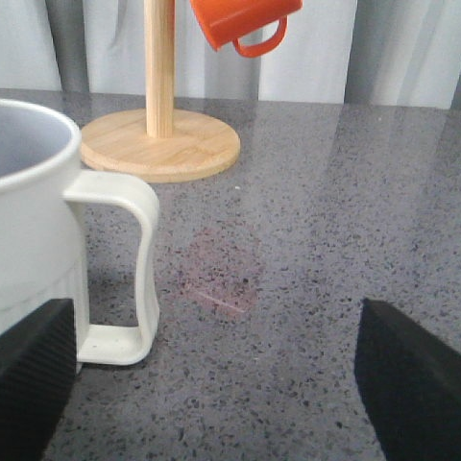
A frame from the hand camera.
Q1. How far am I from the cup seen at (3, 187), measured at the fingertips in centimeters? Leave out the unit.
A1. 7.2

